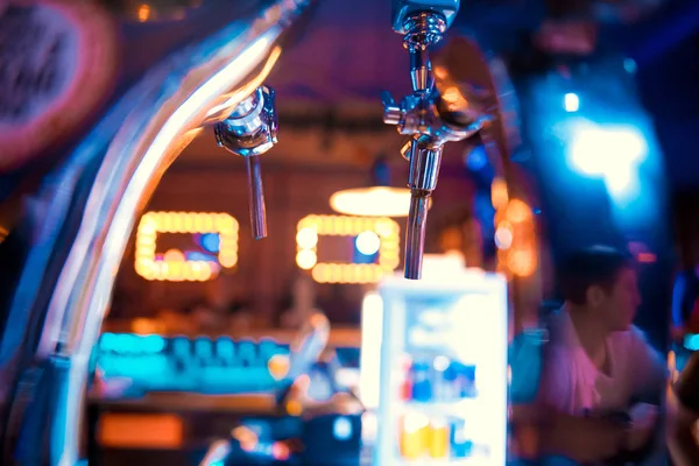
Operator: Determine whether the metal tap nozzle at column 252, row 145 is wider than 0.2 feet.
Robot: No.
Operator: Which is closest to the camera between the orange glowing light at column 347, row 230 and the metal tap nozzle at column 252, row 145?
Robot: The metal tap nozzle.
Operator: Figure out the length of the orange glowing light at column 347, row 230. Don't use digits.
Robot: Two feet.
